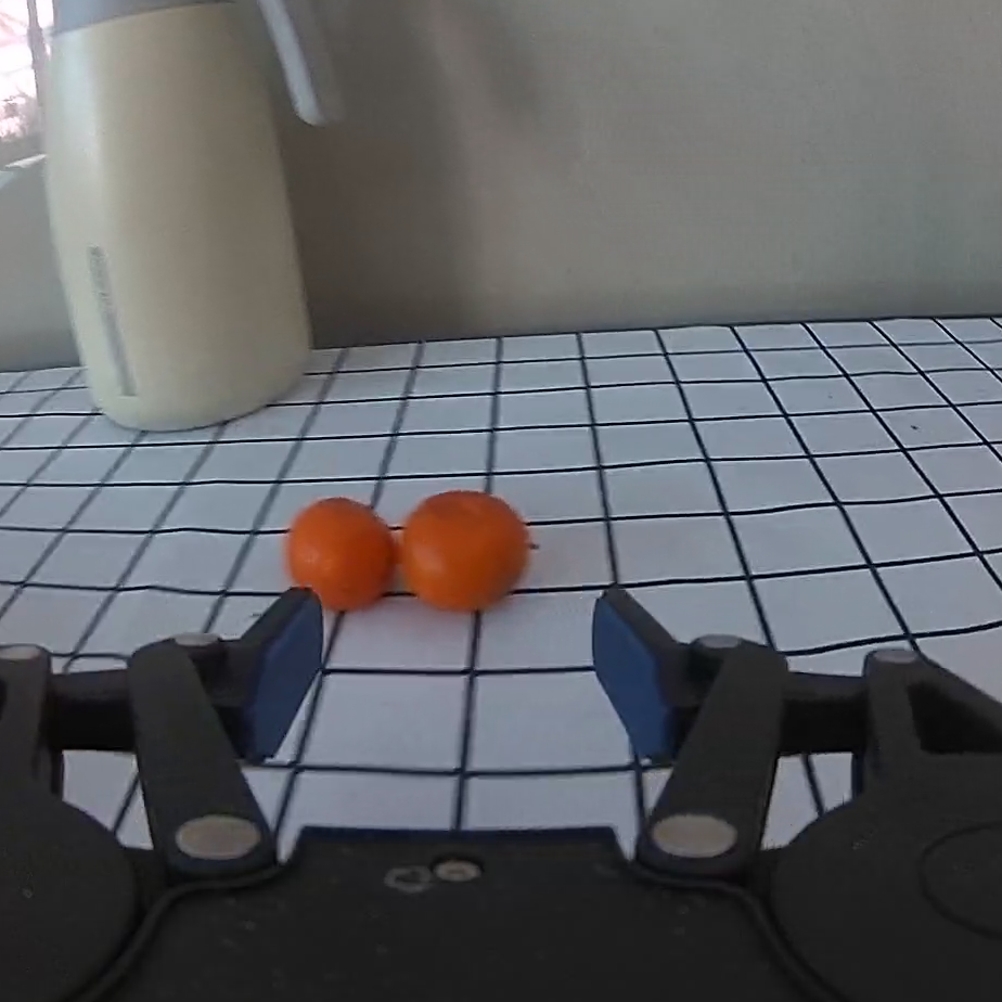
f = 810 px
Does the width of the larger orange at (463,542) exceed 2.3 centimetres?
yep
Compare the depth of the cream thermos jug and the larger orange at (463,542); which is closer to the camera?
the larger orange
